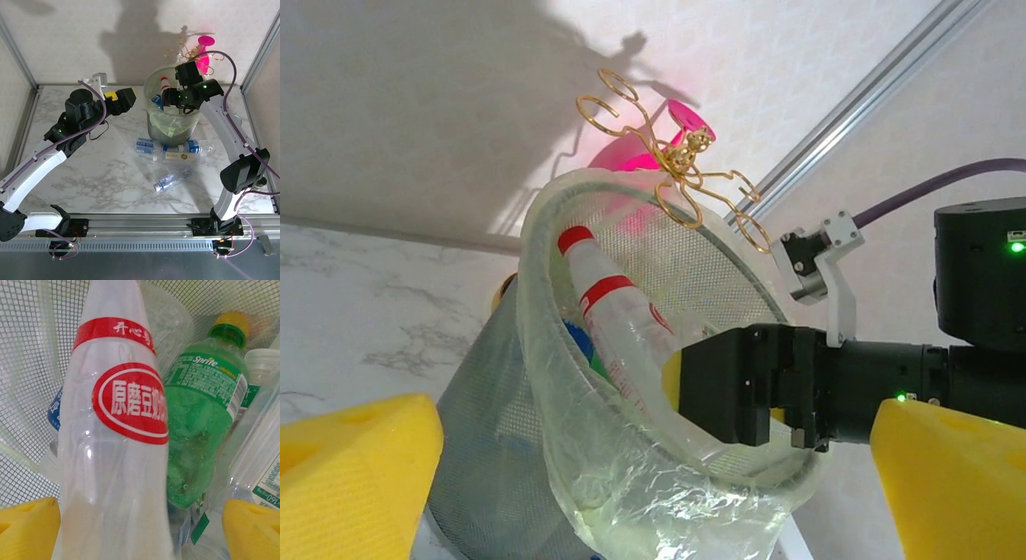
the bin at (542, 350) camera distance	24 cm.
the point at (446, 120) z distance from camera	49 cm.
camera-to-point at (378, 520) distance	8 cm.
